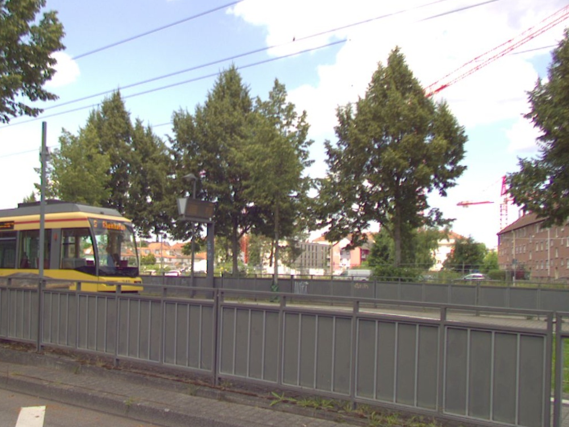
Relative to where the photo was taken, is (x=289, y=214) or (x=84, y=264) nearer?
(x=84, y=264)

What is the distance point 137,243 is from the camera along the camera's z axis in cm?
1766

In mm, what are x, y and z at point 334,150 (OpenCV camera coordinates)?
(2318, -2945, 28887)

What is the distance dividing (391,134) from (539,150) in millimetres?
6060

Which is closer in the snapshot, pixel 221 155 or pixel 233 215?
pixel 221 155

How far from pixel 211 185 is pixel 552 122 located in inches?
638

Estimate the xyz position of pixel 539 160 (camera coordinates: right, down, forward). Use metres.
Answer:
(10.88, -2.17, 27.29)

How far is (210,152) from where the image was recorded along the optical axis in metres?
32.1

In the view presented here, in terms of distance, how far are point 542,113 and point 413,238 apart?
8782mm

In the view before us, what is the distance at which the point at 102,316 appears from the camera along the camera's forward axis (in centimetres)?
632

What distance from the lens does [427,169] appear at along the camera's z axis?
27106mm

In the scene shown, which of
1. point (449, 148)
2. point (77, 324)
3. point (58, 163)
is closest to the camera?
point (77, 324)

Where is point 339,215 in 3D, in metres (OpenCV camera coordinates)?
(2.82, 0.13, 31.33)

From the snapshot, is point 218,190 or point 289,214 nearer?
point 218,190

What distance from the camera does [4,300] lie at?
732cm

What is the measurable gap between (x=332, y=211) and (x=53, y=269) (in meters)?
16.4

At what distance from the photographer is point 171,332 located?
228 inches

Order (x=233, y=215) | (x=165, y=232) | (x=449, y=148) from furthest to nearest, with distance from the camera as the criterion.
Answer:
(x=165, y=232) → (x=233, y=215) → (x=449, y=148)

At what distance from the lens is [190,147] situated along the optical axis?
32816 millimetres

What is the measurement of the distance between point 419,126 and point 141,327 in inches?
958

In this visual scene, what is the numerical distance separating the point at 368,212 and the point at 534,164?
7439 millimetres

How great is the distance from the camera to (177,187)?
1295 inches

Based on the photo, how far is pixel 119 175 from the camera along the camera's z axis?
36208 mm
